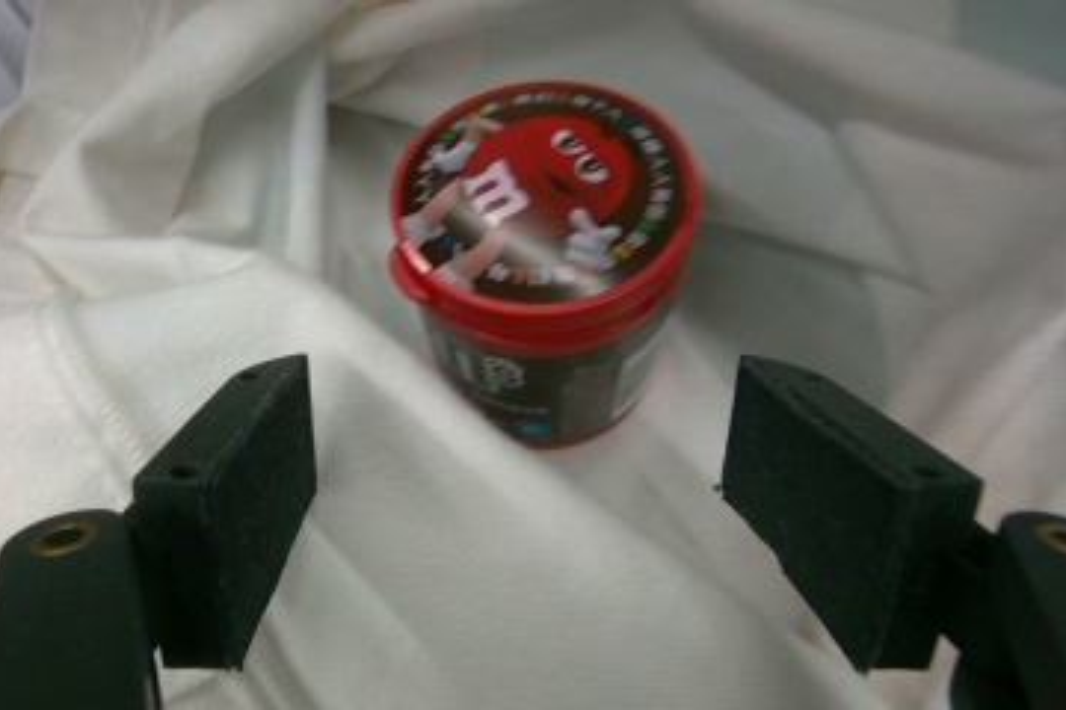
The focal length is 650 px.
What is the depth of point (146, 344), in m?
0.114
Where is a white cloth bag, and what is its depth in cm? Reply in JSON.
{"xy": [522, 610], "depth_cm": 11.3}
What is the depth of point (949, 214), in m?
0.165
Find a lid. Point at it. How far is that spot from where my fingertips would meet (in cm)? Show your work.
Where the fingertips would meet: pixel (517, 392), depth ≈ 11.2 cm
Lid: pixel (543, 199), depth ≈ 12.7 cm
Forward = object depth - fingertip depth = 12.7 - 11.2 = 1.5 cm
Right of the fingertips ≈ 0.6 cm
Down from the fingertips ≈ -3.7 cm
Distance = sqrt(forward^2 + right^2 + down^2) = sqrt(1.5^2 + 0.6^2 + (-3.7)^2) = 4.0 cm
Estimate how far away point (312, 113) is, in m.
0.197
